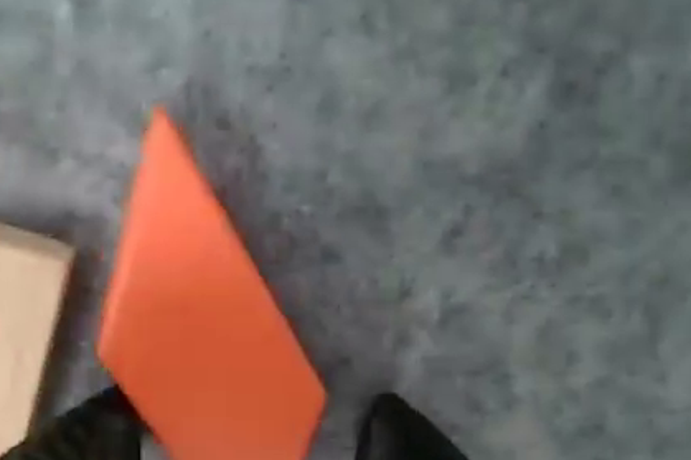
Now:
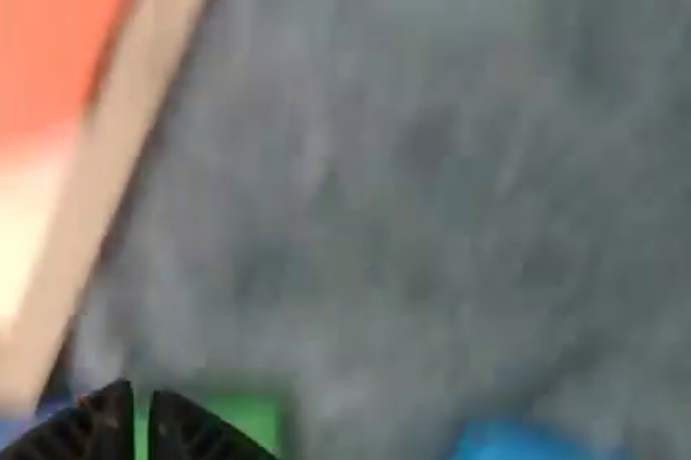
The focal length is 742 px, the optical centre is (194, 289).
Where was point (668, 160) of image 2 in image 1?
out of view
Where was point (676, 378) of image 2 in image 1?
out of view
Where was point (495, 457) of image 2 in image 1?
out of view
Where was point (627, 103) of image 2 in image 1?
out of view
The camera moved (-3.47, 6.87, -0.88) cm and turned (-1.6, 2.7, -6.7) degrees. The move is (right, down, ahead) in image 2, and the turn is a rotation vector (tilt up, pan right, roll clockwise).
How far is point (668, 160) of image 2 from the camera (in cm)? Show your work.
Match in image 1: out of view, so can't triangulate
Depth by eye ≈ 13.9 cm
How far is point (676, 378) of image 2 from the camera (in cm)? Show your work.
Match in image 1: out of view, so can't triangulate
Depth by eye ≈ 15.3 cm
